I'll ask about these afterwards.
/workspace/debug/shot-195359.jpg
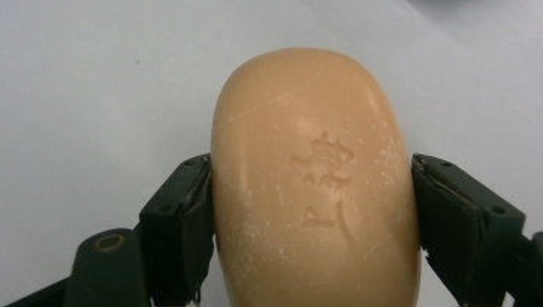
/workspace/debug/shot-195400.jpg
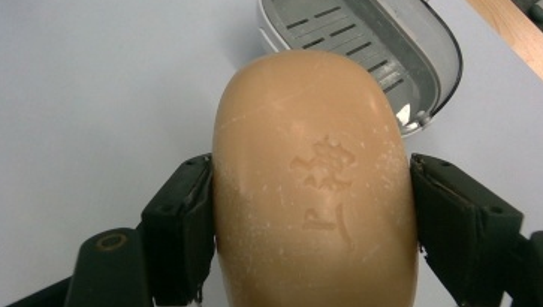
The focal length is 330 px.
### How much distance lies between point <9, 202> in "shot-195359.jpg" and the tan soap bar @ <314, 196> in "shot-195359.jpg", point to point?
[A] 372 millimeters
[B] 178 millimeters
[B] 178 millimeters

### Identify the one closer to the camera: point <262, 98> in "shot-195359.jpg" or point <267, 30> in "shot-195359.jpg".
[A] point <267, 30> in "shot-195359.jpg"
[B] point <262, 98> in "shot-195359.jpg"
[B] point <262, 98> in "shot-195359.jpg"

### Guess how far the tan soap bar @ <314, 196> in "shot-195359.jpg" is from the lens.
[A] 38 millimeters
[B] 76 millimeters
[B] 76 millimeters

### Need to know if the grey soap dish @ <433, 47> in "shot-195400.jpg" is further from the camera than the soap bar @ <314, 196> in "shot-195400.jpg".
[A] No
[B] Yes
[B] Yes

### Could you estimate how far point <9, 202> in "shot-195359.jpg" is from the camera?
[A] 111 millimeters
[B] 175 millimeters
[B] 175 millimeters

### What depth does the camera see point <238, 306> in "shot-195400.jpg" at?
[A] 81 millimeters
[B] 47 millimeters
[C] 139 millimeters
[A] 81 millimeters

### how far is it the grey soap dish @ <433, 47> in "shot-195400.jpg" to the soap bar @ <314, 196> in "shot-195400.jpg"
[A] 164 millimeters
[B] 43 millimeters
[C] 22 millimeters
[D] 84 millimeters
[A] 164 millimeters

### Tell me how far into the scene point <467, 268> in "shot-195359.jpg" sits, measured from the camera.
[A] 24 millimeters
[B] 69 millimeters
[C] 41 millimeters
[B] 69 millimeters

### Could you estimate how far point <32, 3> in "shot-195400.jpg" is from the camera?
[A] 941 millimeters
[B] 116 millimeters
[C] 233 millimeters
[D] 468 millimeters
[C] 233 millimeters

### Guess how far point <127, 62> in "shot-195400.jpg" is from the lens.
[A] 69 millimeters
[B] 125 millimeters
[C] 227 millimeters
[C] 227 millimeters

